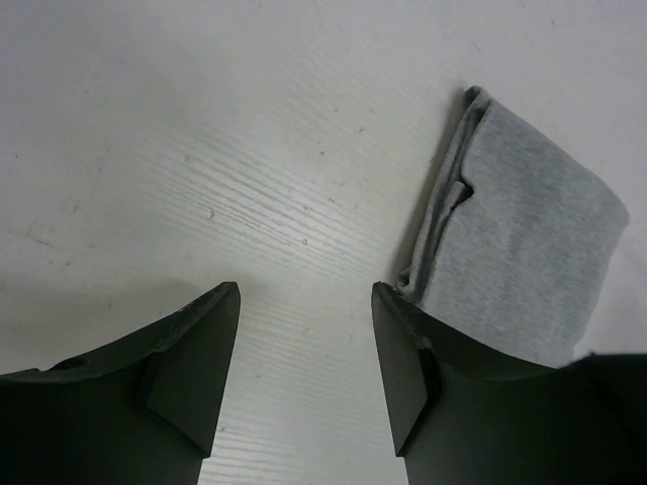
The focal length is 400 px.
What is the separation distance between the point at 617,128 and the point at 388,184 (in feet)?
0.95

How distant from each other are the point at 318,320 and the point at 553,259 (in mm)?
184

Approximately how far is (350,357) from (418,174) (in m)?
0.11

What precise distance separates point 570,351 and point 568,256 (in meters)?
0.08

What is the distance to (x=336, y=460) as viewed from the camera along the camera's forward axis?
21.7 cm

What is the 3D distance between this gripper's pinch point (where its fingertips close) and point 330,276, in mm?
59

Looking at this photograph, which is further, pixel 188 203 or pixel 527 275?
pixel 527 275

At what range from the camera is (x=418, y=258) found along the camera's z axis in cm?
22.6

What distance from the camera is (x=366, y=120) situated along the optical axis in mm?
213

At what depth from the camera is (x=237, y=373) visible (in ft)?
0.60

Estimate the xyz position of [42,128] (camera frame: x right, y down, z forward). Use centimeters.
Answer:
(-9.7, -4.3, 13.9)

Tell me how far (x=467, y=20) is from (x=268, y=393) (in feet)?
0.84

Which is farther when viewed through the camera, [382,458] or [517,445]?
[382,458]

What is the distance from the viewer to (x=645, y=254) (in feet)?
1.36

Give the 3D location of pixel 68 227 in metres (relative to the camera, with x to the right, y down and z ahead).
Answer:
(-0.092, -0.008, 0.145)

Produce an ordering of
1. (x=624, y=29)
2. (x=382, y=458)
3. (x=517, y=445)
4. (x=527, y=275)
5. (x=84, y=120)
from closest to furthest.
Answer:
1. (x=517, y=445)
2. (x=84, y=120)
3. (x=382, y=458)
4. (x=527, y=275)
5. (x=624, y=29)

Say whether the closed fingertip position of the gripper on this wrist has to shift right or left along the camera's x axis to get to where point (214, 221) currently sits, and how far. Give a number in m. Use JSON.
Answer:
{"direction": "left", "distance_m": 0.040}

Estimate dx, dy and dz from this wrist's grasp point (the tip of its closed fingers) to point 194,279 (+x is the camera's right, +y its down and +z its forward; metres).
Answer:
(-0.048, -0.003, 0.021)

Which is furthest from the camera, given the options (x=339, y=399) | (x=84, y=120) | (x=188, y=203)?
(x=339, y=399)

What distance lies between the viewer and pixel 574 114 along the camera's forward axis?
1.066ft

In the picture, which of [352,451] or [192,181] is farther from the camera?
[352,451]

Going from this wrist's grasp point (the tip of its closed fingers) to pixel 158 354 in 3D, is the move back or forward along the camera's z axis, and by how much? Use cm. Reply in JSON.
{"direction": "back", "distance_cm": 7.0}

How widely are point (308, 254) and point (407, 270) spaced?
6.7cm

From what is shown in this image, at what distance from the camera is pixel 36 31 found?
13.7 centimetres

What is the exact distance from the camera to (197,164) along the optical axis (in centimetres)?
16.8

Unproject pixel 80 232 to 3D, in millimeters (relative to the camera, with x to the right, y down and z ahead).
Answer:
(-89, -6, 147)

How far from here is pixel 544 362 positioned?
0.28 meters
